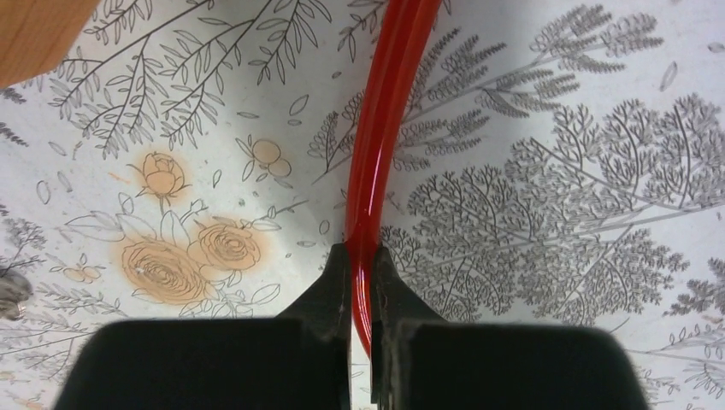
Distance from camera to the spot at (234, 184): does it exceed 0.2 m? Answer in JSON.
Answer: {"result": false}
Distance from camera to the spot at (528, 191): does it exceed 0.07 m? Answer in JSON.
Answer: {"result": true}
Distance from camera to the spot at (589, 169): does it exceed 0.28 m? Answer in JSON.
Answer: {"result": false}
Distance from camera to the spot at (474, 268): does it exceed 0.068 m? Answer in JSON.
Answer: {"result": true}
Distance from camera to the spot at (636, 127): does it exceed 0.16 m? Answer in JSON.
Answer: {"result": false}
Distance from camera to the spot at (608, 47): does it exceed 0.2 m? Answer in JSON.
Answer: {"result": false}
